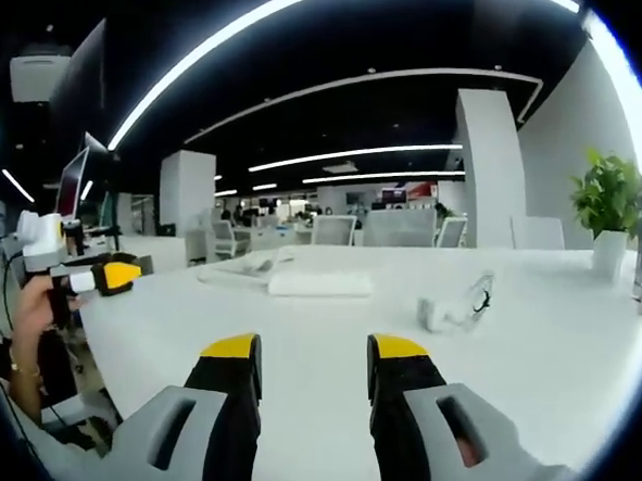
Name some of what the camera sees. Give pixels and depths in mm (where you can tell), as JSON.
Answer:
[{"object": "looped cable", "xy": [475, 298]}, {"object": "potted plant", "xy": [609, 201]}, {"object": "white desk", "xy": [544, 337]}, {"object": "monitor", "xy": [77, 179]}, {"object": "white power strip", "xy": [318, 283], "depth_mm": 432}, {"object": "small white charger", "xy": [436, 314], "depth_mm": 256}]

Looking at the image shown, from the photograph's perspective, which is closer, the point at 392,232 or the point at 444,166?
the point at 392,232

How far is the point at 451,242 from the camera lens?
173.8 centimetres

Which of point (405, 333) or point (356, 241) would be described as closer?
point (405, 333)

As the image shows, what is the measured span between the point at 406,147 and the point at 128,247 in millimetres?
4722

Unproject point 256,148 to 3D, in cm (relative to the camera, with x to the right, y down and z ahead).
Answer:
(-142.4, -206.7, 471.0)

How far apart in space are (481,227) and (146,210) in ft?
20.968

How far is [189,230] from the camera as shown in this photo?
13.571 feet

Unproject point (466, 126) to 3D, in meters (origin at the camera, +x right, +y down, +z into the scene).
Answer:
(1.759, -1.361, 2.104)

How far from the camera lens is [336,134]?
13.448 ft

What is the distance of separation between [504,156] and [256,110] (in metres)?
3.521

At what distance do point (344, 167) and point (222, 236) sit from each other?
2.762 m

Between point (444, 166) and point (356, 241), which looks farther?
point (444, 166)

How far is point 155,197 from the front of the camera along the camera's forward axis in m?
4.443

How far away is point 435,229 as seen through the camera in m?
1.119

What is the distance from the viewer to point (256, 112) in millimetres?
3233

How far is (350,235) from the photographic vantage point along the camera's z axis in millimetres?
2160

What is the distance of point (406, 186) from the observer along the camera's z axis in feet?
14.547
